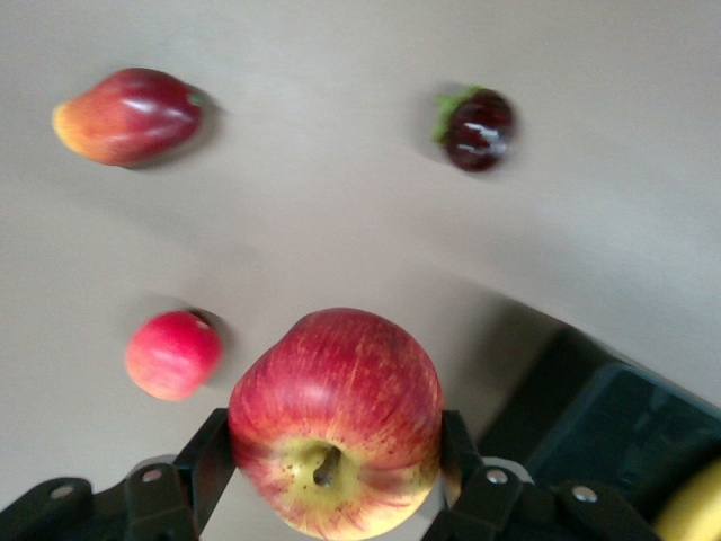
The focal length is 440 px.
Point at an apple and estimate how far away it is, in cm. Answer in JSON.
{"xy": [334, 414], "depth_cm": 12.0}
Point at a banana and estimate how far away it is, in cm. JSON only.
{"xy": [690, 517], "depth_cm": 40.6}
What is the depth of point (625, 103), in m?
0.35
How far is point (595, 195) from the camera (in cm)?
37.1
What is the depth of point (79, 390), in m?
0.46
